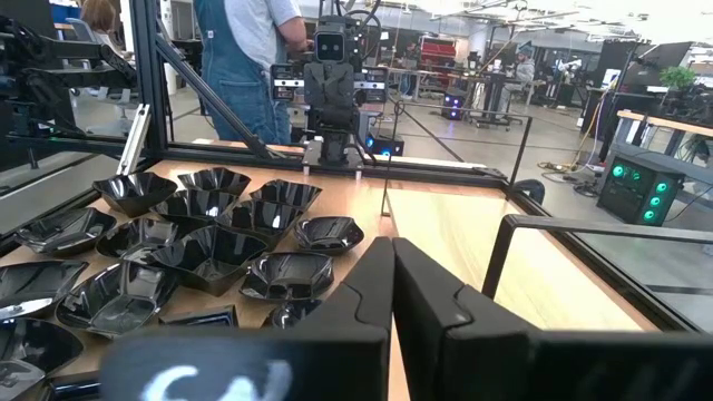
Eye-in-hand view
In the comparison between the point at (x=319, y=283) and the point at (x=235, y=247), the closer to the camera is the point at (x=319, y=283).
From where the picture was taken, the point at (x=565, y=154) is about 134.2 inches away.
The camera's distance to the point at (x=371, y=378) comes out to 1.4 inches.
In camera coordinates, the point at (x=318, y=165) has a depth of 27.6 inches.
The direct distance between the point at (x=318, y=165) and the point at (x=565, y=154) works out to 134.6 inches.
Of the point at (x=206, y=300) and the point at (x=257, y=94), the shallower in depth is the point at (x=206, y=300).
